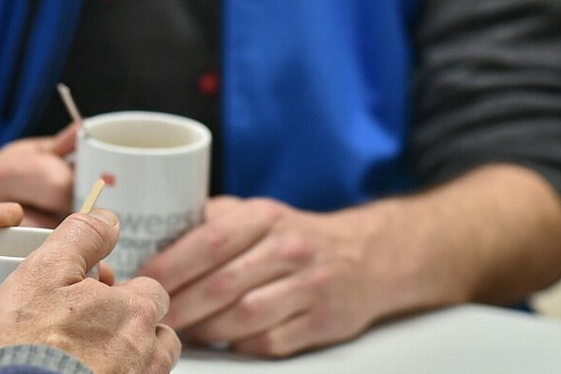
Input: From this vantage point, how far off is the striped cuff located at (50, 363), in mm? Tell me briefly.
Output: Roughly 886 mm.
Input: From this vantage point, how far off is the second white mug located at (145, 178), in mm? Tell me briefly.
Output: Roughly 1165 mm.
Input: From this vantage point, how far off is point (97, 9), in mm? Tell me briefly.
Output: Roughly 1552 mm.
Input: From this vantage point, how far off is point (184, 169), in mm? Tell me briefly.
Output: Roughly 1173 mm.
Input: From this vantage point, how far off is point (252, 311), in mm? Tell me briefly.
Output: Roughly 1214 mm.
Input: From this vantage point, how far off is point (246, 164), in mm? Tell me briefly.
Output: Roughly 1527 mm.
